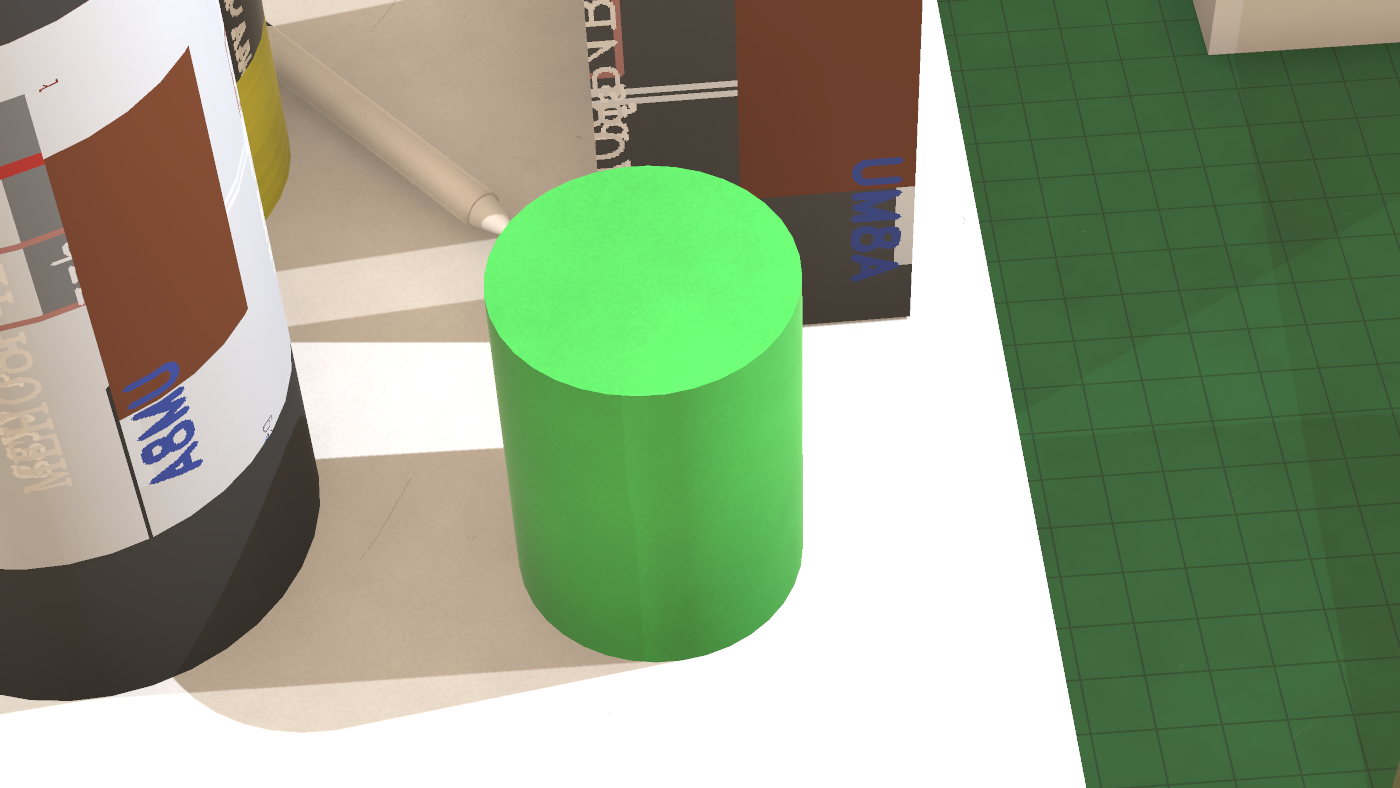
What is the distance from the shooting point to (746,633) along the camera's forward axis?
0.511 m

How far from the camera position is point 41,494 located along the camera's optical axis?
1.517ft

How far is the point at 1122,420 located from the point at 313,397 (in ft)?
3.441

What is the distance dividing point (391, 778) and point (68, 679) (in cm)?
6.3

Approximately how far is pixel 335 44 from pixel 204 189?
187 millimetres

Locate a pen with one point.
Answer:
(386, 136)

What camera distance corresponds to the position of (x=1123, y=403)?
1562mm

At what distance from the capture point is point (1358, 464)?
5.009 ft

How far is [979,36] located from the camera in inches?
69.85

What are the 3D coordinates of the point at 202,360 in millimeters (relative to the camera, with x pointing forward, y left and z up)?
(464, 85, 6)

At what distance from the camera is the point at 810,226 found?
54.1 cm

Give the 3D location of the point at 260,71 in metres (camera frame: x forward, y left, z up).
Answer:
(0.570, 0.092, 0.067)

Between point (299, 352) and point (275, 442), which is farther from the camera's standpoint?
point (299, 352)

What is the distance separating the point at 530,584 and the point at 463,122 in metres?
0.136

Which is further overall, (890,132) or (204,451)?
(890,132)

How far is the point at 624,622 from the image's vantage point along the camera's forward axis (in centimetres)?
50.0

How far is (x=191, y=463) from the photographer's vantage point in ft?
1.561
